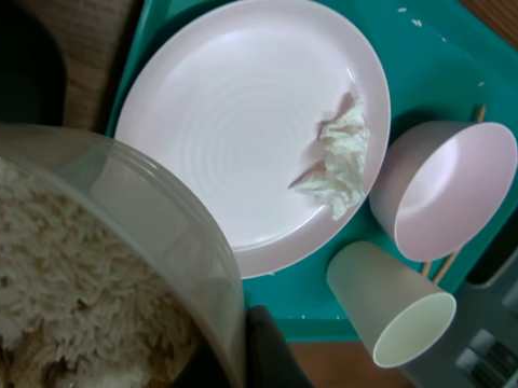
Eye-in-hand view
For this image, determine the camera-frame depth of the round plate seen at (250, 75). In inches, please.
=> 8.2 inches.
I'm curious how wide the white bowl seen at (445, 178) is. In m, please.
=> 0.109 meters.
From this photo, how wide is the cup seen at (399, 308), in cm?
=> 6.6 centimeters.
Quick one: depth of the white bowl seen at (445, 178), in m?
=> 0.319 meters.
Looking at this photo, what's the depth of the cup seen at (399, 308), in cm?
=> 24.6 centimeters.
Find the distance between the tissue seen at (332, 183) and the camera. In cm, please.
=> 24.2 centimeters.
